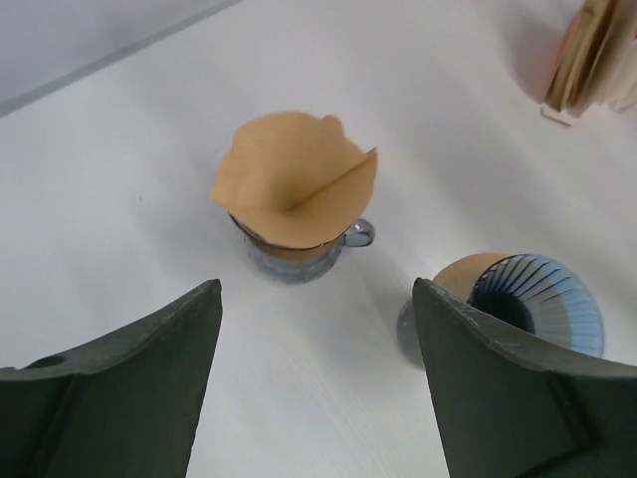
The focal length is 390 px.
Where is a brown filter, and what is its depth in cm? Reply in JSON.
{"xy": [293, 179], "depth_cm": 32.8}
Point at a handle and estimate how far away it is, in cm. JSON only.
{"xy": [361, 233], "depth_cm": 37.8}
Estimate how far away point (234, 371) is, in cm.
40.9
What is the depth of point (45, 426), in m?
0.056
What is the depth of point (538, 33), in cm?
55.7
